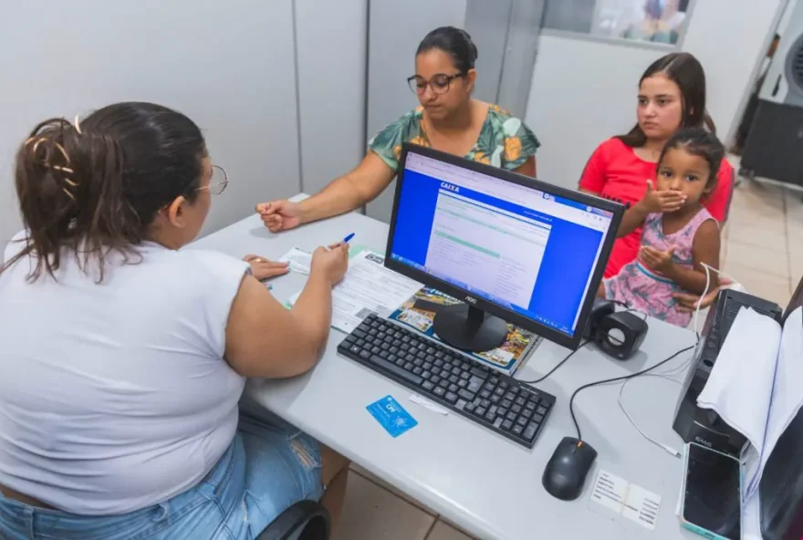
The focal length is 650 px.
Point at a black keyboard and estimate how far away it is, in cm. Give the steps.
Location: (449, 379)
Edges: (350, 333), (542, 422)
Size in pixels = sqrt((542 - 350)^2 + (422 - 333)^2) = 212 px
Actual size ≈ 39.7 cm
Distance = focal length * actual size / size in pixels = 650 * 39.7 / 212 = 121.7 cm
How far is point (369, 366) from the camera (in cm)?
126.1
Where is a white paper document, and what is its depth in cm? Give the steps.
Location: (745, 375)
Edges: (737, 430), (754, 311)
Size in pixels = sqrt((754 - 737)^2 + (430 - 311)^2) = 120 px
Actual size ≈ 19.1 cm
Distance = focal length * actual size / size in pixels = 650 * 19.1 / 120 = 103.5 cm
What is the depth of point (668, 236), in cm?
175.9
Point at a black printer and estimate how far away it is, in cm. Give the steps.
Location: (701, 371)
Edges: (697, 442), (735, 291)
Size in pixels = sqrt((735 - 697)^2 + (442 - 291)^2) = 156 px
Actual size ≈ 27.3 cm
Distance = focal length * actual size / size in pixels = 650 * 27.3 / 156 = 113.8 cm
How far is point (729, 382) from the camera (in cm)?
103.6
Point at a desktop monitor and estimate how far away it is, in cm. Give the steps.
Location: (498, 248)
Edges: (394, 201), (595, 292)
Size in pixels = sqrt((595 - 394)^2 + (292 - 201)^2) = 221 px
Actual size ≈ 41.8 cm
Distance = focal length * actual size / size in pixels = 650 * 41.8 / 221 = 122.9 cm
